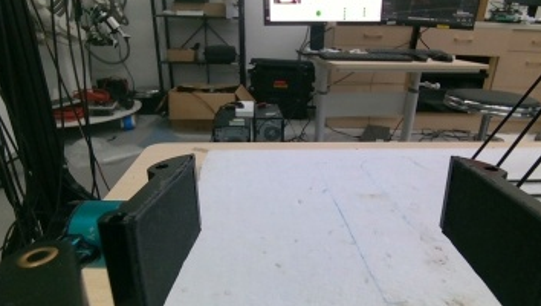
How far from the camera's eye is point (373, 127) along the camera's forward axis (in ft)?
8.47

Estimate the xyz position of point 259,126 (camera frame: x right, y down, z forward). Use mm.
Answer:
(-57, -138, 1736)

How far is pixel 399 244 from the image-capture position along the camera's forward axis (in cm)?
24.7

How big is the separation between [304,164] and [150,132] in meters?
2.37

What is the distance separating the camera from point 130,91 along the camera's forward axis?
9.990ft

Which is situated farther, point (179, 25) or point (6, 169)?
point (179, 25)

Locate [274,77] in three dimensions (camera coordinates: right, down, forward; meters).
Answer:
(0.036, -0.630, 2.781)

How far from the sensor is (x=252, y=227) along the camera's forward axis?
272mm

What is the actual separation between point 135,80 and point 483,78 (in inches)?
118.49

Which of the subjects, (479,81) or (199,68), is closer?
(479,81)

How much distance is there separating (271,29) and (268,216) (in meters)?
3.00

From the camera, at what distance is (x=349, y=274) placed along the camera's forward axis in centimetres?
21.8

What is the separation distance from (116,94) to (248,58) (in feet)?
3.88

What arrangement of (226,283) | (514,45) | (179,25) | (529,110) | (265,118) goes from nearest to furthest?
(226,283) < (529,110) < (265,118) < (514,45) < (179,25)

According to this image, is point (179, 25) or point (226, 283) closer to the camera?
point (226, 283)

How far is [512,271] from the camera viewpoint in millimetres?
71

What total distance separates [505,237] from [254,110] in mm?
1720

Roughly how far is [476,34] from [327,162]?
2.65 m

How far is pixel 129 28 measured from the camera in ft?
9.92

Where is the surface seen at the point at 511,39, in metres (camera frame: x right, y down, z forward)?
(1.835, -0.869, 2.420)

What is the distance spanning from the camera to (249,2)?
297.5cm

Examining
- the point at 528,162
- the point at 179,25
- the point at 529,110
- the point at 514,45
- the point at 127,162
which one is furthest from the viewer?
the point at 179,25

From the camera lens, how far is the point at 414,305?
192 millimetres
